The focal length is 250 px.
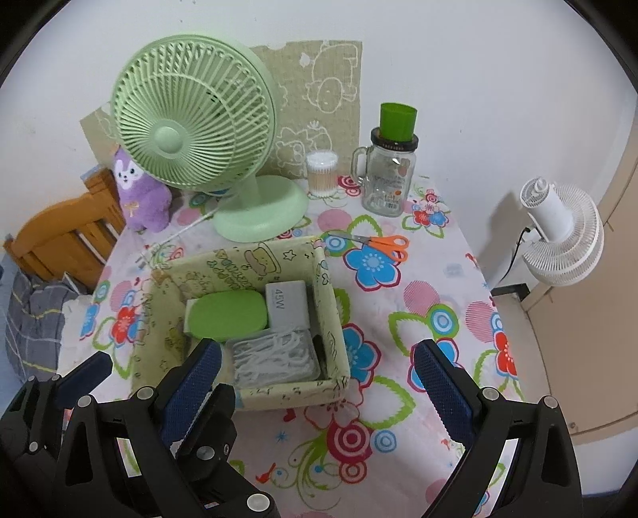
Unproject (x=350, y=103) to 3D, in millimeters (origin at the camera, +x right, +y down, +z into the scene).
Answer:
(60, -306, 364)

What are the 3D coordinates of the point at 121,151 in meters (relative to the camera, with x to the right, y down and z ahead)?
(-0.383, -0.238, 0.322)

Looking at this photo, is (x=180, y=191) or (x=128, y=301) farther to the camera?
(x=180, y=191)

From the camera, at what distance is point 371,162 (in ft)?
1.11

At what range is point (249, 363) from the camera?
0.23 metres

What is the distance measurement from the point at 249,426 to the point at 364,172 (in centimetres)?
40.3

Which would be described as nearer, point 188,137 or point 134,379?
point 134,379

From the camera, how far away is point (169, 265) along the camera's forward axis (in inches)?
9.55

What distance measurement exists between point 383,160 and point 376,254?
140 millimetres

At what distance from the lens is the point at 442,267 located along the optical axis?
0.34 m

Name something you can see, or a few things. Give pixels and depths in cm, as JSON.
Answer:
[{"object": "cotton-swab tub", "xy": [322, 173], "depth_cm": 39.7}, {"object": "flat green rounded-rectangle case", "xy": [227, 314], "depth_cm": 25.8}, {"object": "open cartoon-printed fabric storage box", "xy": [333, 302], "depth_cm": 20.9}, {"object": "green cup", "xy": [398, 123], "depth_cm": 27.2}, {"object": "floral-cloth tabletop", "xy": [438, 279], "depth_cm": 32.6}]

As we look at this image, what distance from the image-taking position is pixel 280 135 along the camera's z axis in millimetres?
412

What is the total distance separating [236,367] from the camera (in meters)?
0.23

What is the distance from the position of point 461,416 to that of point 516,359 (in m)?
1.32

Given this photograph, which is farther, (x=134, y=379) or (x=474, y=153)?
(x=474, y=153)

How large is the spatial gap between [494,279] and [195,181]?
776 millimetres

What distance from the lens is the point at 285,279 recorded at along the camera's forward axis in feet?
0.94

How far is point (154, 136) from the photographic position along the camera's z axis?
0.18 meters
